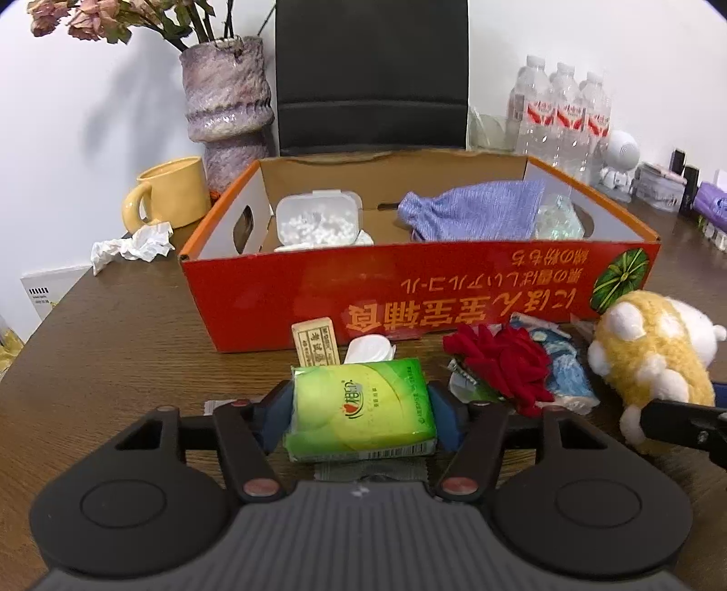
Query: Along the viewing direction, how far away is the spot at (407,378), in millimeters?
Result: 141 millimeters
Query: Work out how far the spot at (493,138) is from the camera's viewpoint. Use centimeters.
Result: 48.8 centimeters
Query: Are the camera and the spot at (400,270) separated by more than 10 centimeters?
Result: yes
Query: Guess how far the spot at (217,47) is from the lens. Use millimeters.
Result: 319 millimeters
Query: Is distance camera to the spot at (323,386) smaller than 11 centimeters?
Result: no
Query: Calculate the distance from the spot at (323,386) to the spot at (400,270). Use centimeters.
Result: 7.3 centimeters
